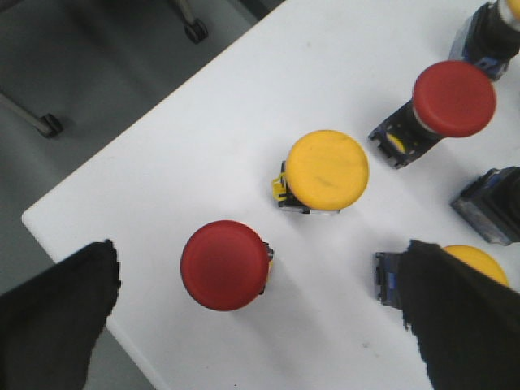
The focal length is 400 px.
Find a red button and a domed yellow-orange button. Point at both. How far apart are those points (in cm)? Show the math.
Red button: pixel (224, 262), depth ≈ 17.2 cm
Domed yellow-orange button: pixel (326, 164), depth ≈ 18.1 cm
Offset in the image plane ≈ 6.2 cm
Depth offset = 18.1 - 17.2 = 0.9 cm
Total distance = sqrt(offset in the image plane^2 + depth offset^2) = sqrt(6.2^2 + 0.9^2) = 6.3 cm
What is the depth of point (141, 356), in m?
0.23
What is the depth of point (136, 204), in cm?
25.0
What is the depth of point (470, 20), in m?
0.25
